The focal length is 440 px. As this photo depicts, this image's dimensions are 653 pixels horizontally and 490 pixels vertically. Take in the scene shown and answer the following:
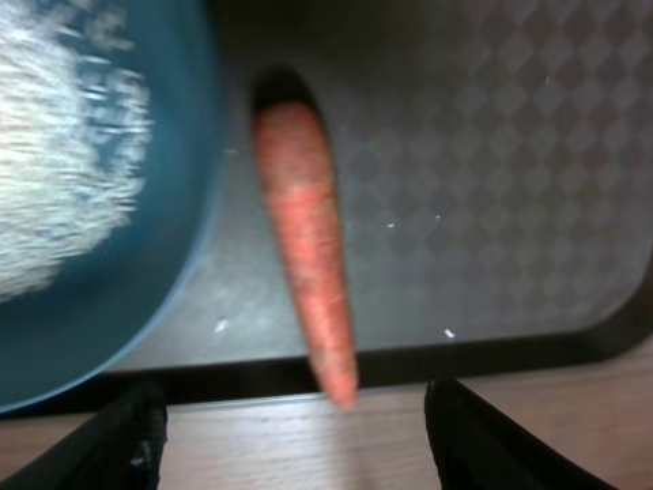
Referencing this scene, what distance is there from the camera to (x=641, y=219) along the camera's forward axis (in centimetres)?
22.3

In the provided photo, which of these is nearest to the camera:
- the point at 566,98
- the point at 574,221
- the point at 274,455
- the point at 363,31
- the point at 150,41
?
the point at 150,41

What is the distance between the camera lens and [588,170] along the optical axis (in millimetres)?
210

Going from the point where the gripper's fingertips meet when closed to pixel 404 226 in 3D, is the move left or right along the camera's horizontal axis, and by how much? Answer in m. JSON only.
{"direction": "right", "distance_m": 0.042}

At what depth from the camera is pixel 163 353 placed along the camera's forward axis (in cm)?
20.3

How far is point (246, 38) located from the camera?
16.5 cm

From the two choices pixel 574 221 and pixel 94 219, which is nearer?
pixel 94 219

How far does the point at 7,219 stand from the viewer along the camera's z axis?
16.7 cm

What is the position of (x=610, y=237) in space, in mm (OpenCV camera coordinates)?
(138, -4, 224)

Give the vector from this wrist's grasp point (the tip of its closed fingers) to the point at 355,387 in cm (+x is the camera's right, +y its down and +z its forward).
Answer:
(2.0, 2.9, 10.2)

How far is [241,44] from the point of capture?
0.541 feet

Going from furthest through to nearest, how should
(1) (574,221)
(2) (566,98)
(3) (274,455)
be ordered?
(3) (274,455)
(1) (574,221)
(2) (566,98)

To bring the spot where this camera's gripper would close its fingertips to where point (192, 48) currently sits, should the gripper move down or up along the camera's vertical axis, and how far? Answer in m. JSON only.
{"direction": "up", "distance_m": 0.093}

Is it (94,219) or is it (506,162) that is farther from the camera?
(506,162)

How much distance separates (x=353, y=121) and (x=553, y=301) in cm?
14.0

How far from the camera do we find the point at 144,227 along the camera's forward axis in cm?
17.1

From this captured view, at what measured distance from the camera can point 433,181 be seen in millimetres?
198

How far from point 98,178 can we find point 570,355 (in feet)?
0.787

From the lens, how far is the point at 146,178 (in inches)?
6.67

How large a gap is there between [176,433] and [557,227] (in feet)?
0.701

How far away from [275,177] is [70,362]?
10.2 centimetres

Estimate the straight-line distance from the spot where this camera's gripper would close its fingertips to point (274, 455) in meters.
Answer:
0.166

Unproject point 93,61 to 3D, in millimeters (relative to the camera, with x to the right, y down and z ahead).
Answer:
(-85, -67, 154)

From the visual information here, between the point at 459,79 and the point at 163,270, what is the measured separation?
0.457 feet

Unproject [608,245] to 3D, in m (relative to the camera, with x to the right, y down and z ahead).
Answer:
(0.139, 0.000, 0.226)

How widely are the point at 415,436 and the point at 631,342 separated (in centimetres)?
12.2
